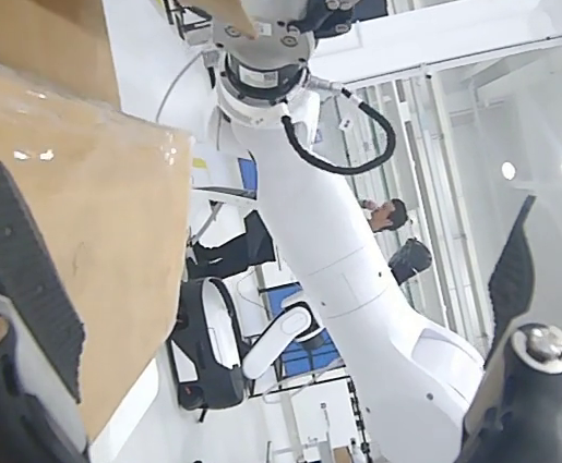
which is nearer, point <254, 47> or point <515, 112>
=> point <254, 47>
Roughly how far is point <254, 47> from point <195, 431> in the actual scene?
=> approx. 307.7 cm
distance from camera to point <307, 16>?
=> approx. 30.9 cm
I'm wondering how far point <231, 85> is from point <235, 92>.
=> approx. 0.6 cm
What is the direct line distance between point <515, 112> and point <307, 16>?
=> approx. 759.0 cm
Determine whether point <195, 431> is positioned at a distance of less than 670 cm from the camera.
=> yes
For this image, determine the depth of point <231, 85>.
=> approx. 38.4 cm
